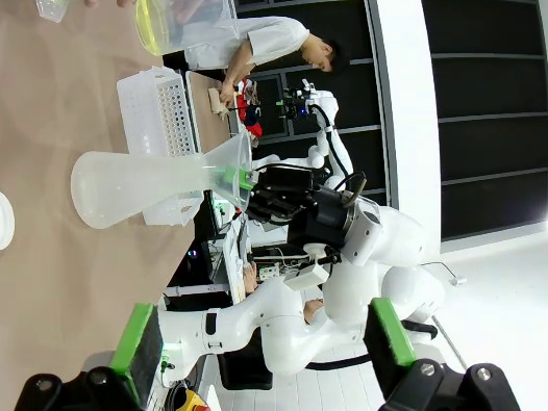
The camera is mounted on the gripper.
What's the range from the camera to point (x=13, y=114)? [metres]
Approximately 0.308 m.

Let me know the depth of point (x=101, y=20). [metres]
About 0.531 m.

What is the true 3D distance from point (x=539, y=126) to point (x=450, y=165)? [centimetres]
approx 166.1 cm

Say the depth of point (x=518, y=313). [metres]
3.362 m, roughly.

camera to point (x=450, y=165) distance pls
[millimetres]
Approximately 4597 mm.

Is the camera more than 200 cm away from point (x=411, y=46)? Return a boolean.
true

